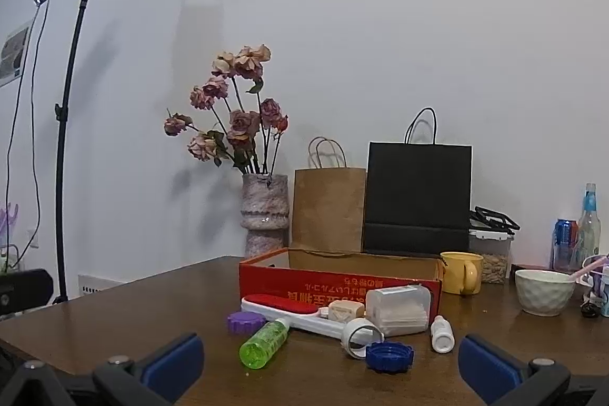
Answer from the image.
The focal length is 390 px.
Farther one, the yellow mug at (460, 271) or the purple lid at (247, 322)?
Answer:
The yellow mug
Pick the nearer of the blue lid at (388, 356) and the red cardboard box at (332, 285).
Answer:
The blue lid
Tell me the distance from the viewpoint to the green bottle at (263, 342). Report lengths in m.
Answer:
About 0.425 meters
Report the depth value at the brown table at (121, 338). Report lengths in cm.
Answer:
About 45.9 centimeters
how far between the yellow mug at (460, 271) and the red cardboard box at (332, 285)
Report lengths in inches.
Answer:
About 12.3 inches
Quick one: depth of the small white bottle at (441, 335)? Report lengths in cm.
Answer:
About 46.9 centimeters
